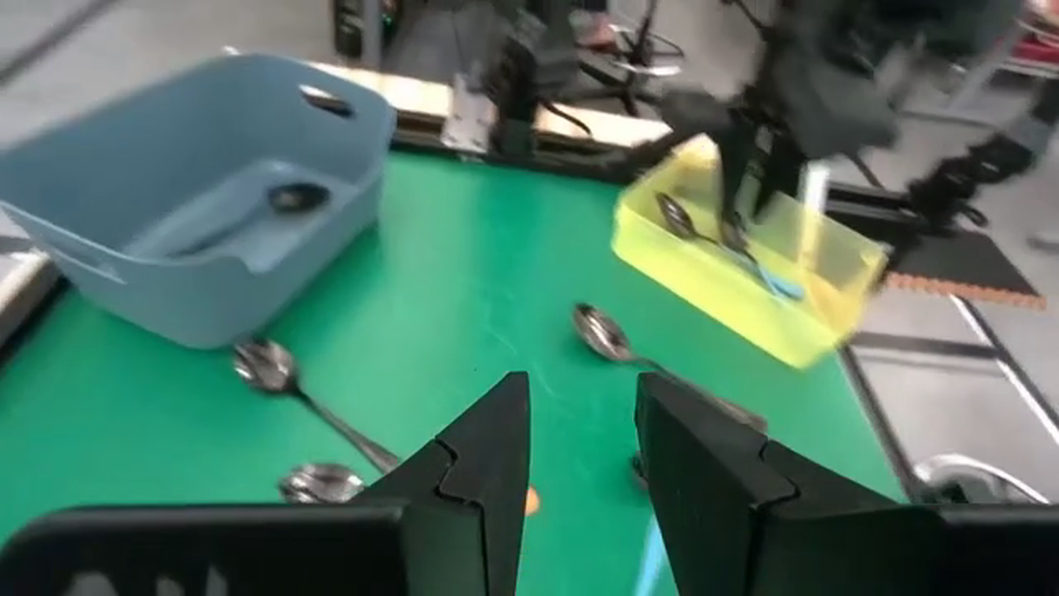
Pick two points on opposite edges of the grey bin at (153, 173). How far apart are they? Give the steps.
Actual size ≈ 27.3 cm
Edges: (63, 271), (394, 123)
Size in the image = sqrt((394 - 63)^2 + (271 - 123)^2) = 363 px
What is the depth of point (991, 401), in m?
1.744
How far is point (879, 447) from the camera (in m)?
0.478
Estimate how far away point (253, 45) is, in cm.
230.8
